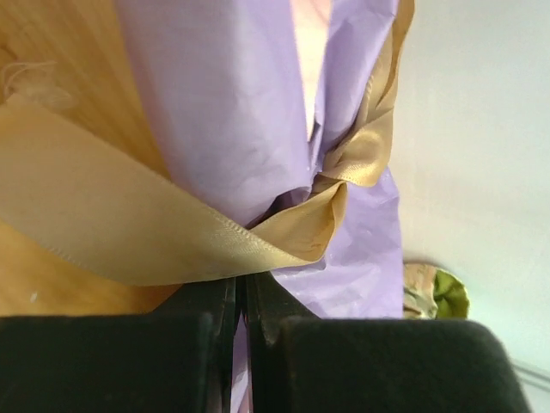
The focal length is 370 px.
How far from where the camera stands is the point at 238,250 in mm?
104

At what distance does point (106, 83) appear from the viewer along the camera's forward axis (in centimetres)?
17.3

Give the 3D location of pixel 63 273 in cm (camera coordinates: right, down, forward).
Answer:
(-10.5, 3.3, 17.5)

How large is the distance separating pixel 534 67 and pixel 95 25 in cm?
31.8

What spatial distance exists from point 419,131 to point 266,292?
1.178 feet

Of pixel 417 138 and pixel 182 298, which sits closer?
pixel 182 298

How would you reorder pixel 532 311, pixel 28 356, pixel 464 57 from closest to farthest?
1. pixel 28 356
2. pixel 464 57
3. pixel 532 311

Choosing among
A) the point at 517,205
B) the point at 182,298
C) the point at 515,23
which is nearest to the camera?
the point at 182,298

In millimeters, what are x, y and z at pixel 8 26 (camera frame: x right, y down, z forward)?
(-101, -68, 132)

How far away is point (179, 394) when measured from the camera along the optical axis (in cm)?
3.1

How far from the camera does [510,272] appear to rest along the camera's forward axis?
0.543 meters

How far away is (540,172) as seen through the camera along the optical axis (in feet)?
1.257

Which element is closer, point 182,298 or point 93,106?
point 182,298

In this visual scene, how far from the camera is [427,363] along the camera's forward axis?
0.032 meters

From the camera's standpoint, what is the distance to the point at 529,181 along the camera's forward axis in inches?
15.66

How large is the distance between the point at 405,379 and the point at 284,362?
0.033 ft

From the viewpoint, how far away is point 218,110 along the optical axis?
0.339 ft

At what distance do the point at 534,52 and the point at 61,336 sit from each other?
1.194 feet

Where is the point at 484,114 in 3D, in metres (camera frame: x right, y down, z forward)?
(0.193, -0.085, 0.357)

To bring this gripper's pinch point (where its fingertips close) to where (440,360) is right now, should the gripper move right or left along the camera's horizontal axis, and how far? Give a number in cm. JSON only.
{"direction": "right", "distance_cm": 2.6}

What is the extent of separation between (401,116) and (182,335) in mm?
403

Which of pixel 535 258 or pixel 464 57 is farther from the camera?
pixel 535 258

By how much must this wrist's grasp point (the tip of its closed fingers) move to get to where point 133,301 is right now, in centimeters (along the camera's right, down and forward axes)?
(-7.3, 3.8, 6.9)

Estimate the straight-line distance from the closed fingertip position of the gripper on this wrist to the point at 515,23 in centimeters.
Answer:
27.8

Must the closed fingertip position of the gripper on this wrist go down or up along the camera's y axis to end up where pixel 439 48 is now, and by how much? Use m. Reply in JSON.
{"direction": "up", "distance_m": 0.153}

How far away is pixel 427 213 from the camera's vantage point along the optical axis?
51.3 centimetres

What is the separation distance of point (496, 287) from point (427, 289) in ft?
0.319
